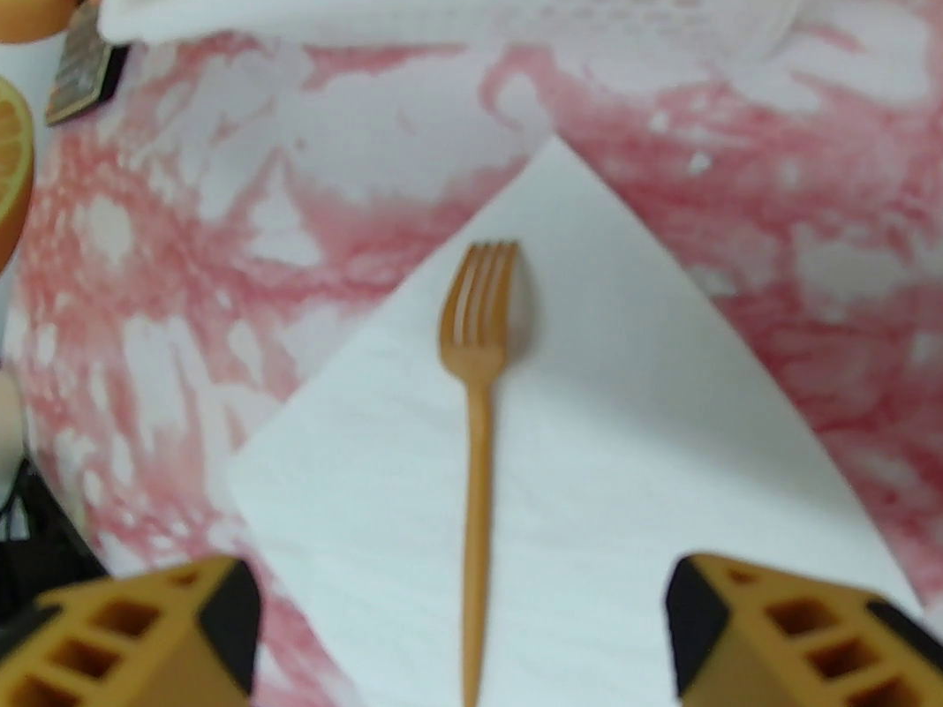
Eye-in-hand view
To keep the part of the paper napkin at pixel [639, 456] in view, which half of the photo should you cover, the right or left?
left

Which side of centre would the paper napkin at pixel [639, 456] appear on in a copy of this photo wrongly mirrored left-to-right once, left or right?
left

